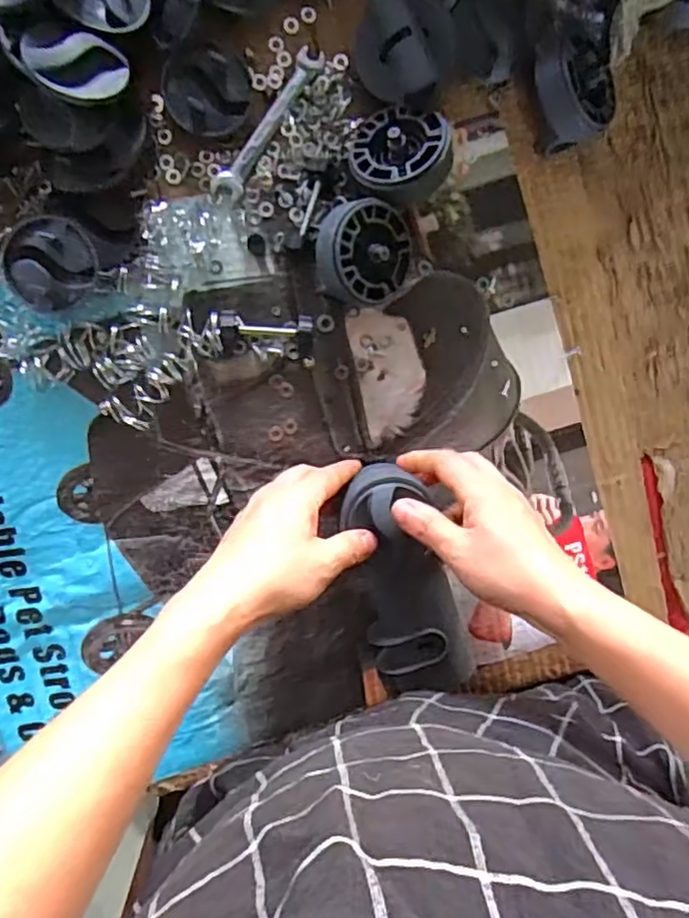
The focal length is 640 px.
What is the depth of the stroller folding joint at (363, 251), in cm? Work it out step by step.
Opposite edges: (363, 198), (363, 307)
True size across the view ≈ 7.1 cm
Size in the image = 307 − 198 = 109 px
Distance from the camera = focal length × true size / size in the image = 640 × 7.1 / 109 = 41.7 cm
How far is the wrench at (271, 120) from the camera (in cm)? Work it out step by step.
Opposite edges: (311, 54), (217, 203)
True size across the view ≈ 11.9 cm
Size in the image = √((311 − 217)² + (203 − 54)²) = 176 px
Distance from the camera = focal length × true size / size in the image = 640 × 11.9 / 176 = 43.3 cm
